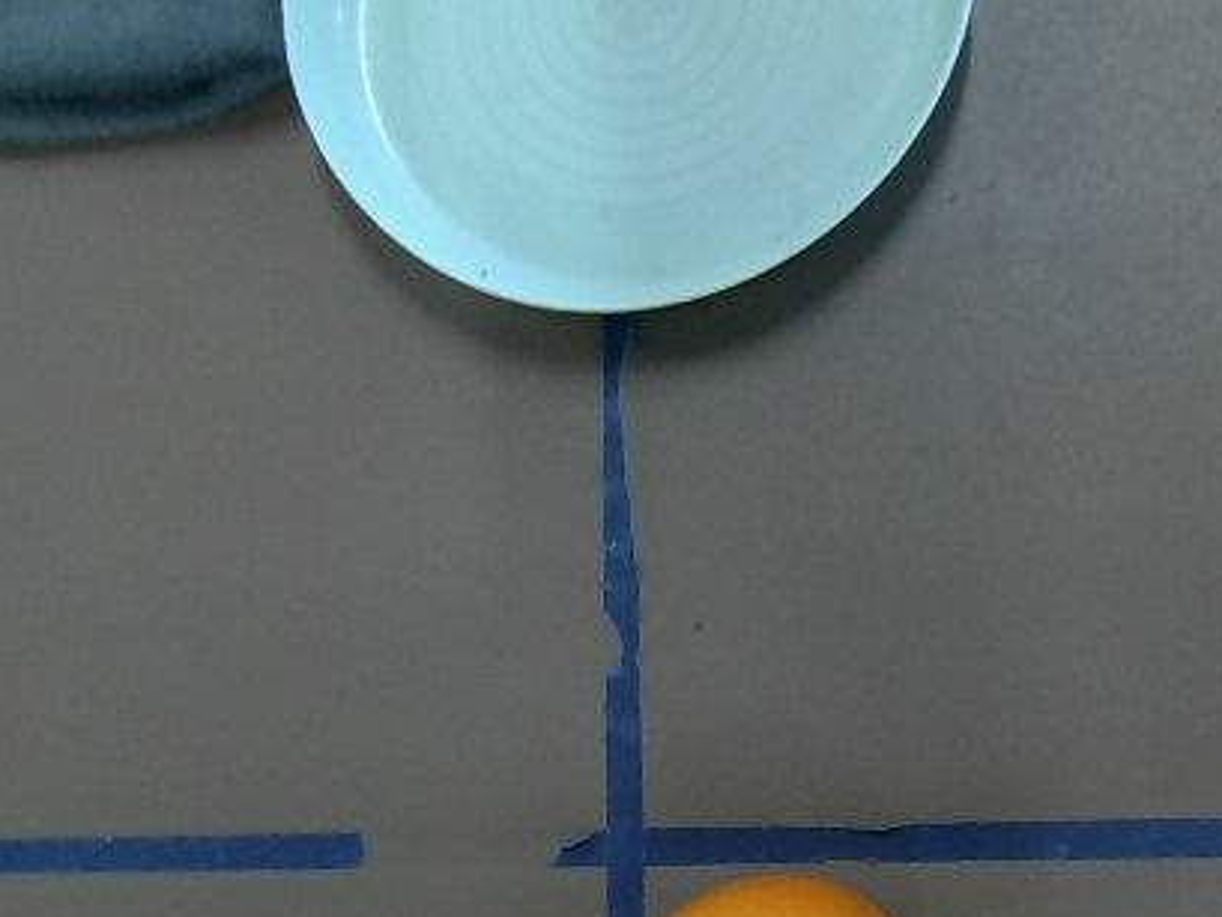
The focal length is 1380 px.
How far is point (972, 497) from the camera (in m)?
0.356
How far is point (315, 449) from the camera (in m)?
0.382
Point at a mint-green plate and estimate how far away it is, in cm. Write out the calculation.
Location: (593, 129)
Edge pixels: (312, 129), (918, 129)
Apparent size = 918 - 312 = 606 px
Actual size ≈ 16.1 cm
Depth = focal length * actual size / apparent size = 1380 * 16.1 / 606 = 36.7 cm
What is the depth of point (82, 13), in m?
0.379
